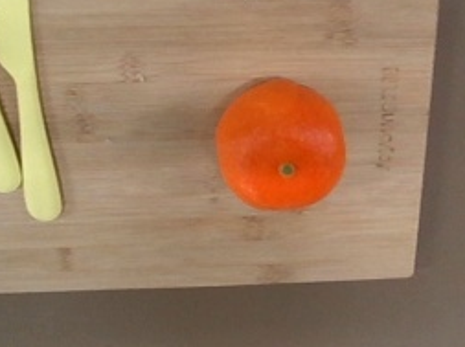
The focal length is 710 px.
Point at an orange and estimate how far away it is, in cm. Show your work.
Location: (278, 134)
Opposite edges: (280, 78), (280, 208)
Span in the image = 208 - 78 = 130 px
Actual span ≈ 7.3 cm
Distance from the camera = focal length · actual span / span in the image = 710 · 7.3 / 130 = 39.9 cm
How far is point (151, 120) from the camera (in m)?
0.430
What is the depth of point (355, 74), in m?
0.428
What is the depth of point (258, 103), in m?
0.388
